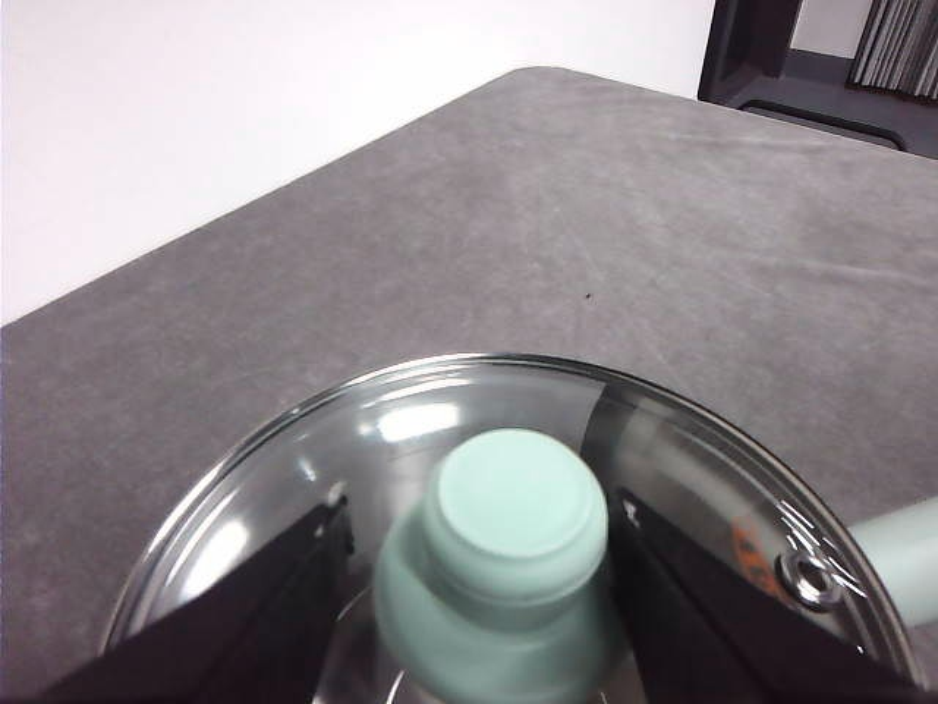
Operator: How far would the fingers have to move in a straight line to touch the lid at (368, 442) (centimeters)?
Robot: 6.3 centimeters
